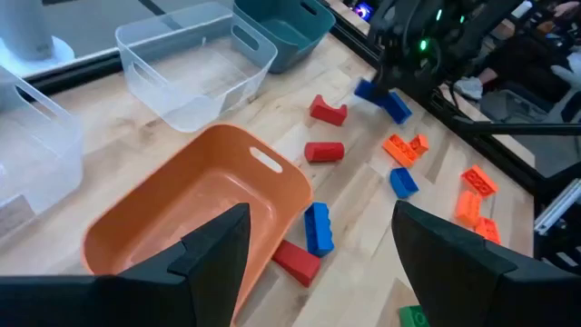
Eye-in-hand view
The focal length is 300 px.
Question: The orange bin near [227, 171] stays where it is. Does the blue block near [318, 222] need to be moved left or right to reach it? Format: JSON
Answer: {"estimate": "left"}

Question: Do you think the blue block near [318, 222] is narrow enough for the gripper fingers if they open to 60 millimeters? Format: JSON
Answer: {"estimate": true}

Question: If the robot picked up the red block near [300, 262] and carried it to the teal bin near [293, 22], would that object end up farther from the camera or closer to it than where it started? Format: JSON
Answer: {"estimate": "farther"}

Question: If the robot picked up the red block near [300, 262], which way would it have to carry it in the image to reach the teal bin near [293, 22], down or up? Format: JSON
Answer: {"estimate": "up"}

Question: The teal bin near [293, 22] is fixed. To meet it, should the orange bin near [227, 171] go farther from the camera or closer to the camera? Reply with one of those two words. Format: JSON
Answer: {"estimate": "farther"}

